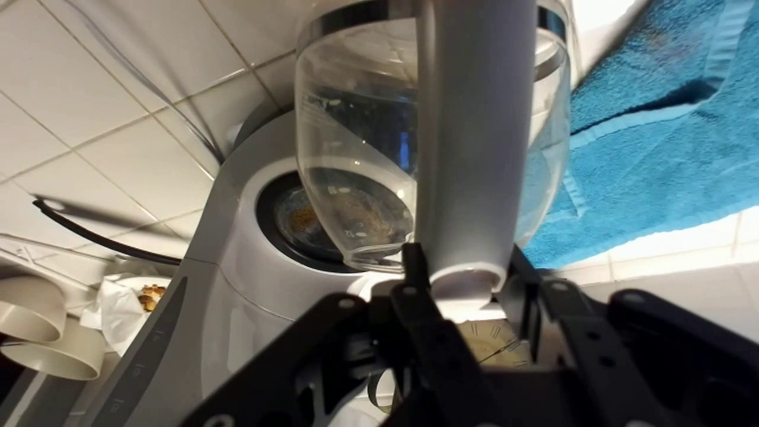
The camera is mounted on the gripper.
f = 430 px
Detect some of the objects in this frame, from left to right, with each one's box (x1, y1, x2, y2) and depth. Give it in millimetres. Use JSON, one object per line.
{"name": "beige mug", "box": [0, 318, 105, 380], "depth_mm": 683}
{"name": "beige mug", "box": [0, 276, 66, 342], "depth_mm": 588}
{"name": "white paper bag", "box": [79, 264, 170, 356], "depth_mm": 568}
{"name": "blue towel", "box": [525, 0, 759, 268], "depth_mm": 316}

